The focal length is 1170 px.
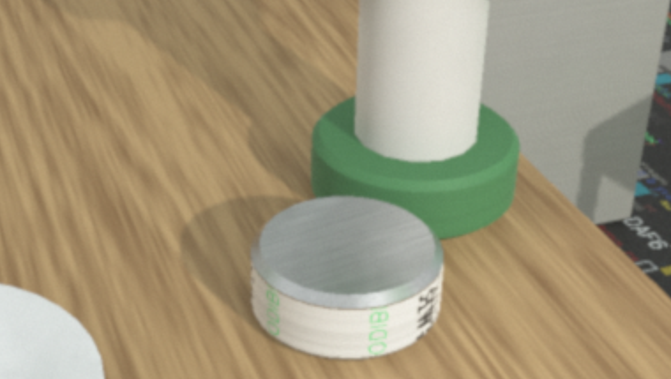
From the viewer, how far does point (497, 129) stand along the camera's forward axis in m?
0.607

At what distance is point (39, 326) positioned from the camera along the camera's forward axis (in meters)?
0.491

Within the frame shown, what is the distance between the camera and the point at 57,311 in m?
0.495

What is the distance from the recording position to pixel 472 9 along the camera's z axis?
1.785ft

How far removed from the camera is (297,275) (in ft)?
1.617

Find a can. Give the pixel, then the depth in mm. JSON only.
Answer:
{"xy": [346, 277], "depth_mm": 493}

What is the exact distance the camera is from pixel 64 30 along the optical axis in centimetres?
78.8

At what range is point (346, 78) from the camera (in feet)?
2.410

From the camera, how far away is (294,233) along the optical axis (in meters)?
0.520
